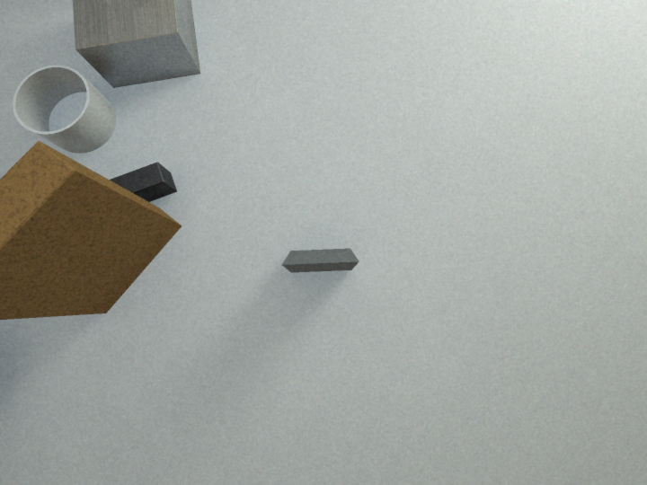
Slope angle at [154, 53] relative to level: 90°
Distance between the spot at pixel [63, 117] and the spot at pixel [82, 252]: 18.1 cm
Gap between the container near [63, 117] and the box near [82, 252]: 8.4 cm
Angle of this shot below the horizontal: 80°
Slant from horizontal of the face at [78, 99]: 0°
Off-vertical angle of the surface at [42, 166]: 90°
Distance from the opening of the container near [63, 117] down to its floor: 3.3 cm
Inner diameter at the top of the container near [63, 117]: 5.9 cm
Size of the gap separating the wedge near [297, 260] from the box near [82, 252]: 9.9 cm
